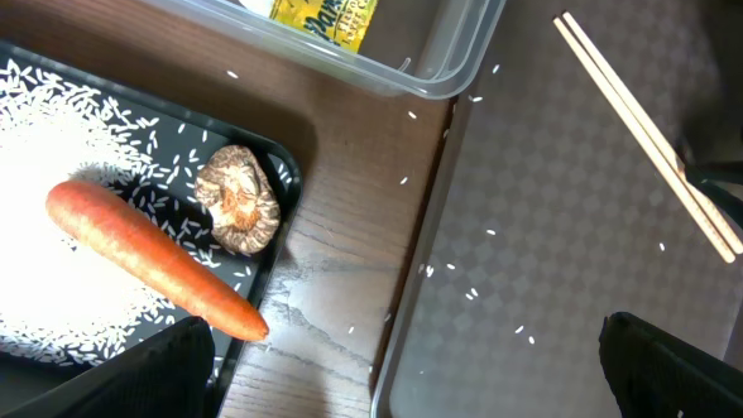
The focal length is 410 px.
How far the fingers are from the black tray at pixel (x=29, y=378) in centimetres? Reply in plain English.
The separation between the fingertips and the black tray at pixel (x=29, y=378) measures 27.1 centimetres.

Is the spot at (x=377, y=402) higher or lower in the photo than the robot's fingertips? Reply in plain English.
In the photo, the spot at (x=377, y=402) appears lower than the robot's fingertips.

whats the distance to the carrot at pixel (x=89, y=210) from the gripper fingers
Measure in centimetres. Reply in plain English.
Right now, the carrot at pixel (x=89, y=210) is 19.8 centimetres from the gripper tips.

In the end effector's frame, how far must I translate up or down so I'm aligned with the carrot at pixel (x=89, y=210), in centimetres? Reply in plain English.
The up/down move of the end effector in its own frame that lines it up with the carrot at pixel (x=89, y=210) is 2.8 centimetres down.

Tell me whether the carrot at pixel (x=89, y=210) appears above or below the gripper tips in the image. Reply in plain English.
In the image, the carrot at pixel (x=89, y=210) is above the gripper tips.

